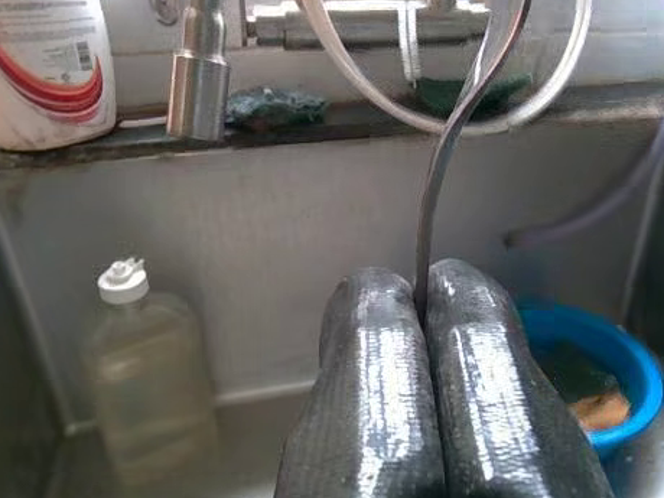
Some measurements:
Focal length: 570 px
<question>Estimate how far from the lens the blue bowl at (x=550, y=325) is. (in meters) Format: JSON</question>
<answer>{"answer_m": 0.494}</answer>
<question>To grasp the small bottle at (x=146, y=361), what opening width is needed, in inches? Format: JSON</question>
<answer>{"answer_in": 2.8}</answer>
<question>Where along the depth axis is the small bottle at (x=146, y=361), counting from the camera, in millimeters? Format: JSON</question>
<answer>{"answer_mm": 370}</answer>
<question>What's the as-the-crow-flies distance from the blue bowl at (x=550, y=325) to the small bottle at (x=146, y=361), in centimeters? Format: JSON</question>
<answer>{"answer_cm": 32.5}</answer>
